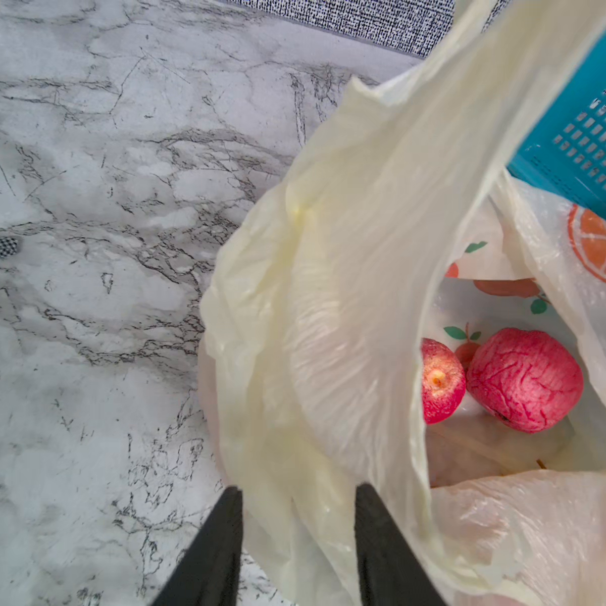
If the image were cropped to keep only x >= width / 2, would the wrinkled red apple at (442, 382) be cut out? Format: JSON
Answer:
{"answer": "no"}
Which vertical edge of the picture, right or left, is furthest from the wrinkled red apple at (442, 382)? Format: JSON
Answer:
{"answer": "left"}
